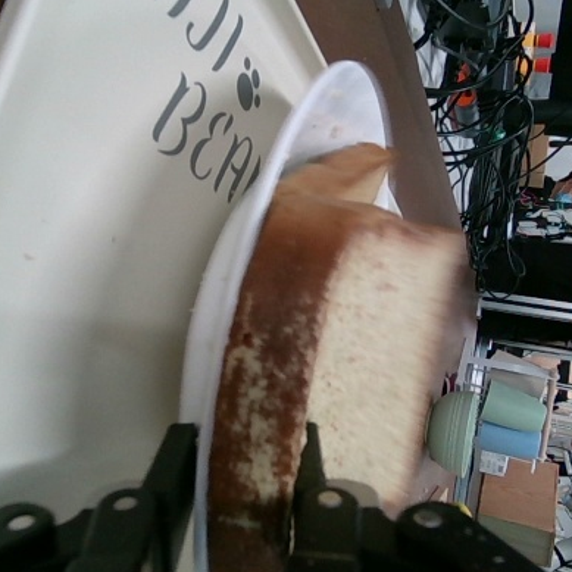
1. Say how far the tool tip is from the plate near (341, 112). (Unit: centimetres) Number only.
12.5
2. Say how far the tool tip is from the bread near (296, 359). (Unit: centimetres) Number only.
6.0
